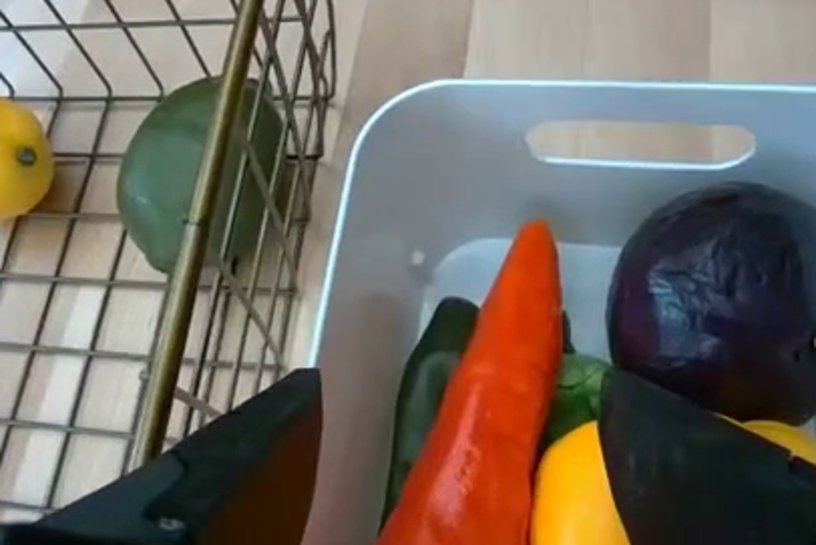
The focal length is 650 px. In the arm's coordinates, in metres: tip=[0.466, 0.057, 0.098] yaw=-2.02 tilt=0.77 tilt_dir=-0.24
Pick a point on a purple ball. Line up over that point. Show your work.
Purple ball: at (736, 298)
Where the gripper would land: (490, 440)
Error right in the picture ≈ 0.059 m
Error up in the picture ≈ 0.030 m
Picture right, in the arm's axes = (cos(yaw), sin(yaw)) = (cos(-2.02), sin(-2.02)) = (-0.434, -0.901)
Picture up, in the arm's axes = (-sin(yaw), cos(yaw)) = (0.901, -0.434)
Move = error right · picture right + error up · picture up = 0.059 · (-0.434, -0.901) + 0.030 · (0.901, -0.434) = (0.001, -0.066) m
New position = tip + move = (0.466, 0.057) + (0.001, -0.066) = (0.467, -0.009) m
Length of the move = √(0.001² + (-0.066)²) = 0.066 m
Lined up already (within 0.02 m)? 0.066 ≥ 0.02, so no
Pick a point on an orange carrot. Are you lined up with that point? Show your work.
Orange carrot: at (485, 441)
Where the gripper would land: (490, 440)
Error right in the picture ≈ -0.001 m
Error up in the picture ≈ 0.000 m
Picture right, in the arm's axes = (cos(yaw), sin(yaw)) = (cos(-2.02), sin(-2.02)) = (-0.434, -0.901)
Picture up, in the arm's axes = (-sin(yaw), cos(yaw)) = (0.901, -0.434)
Move = error right · picture right + error up · picture up = -0.001 · (-0.434, -0.901) + 0.000 · (0.901, -0.434) = (0.000, 0.001) m
New position = tip + move = (0.466, 0.057) + (0.000, 0.001) = (0.466, 0.058) m
Length of the move = √(0.000² + 0.001²) = 0.001 m
Lined up (within 0.02 m)? 0.001 < 0.02, so yes
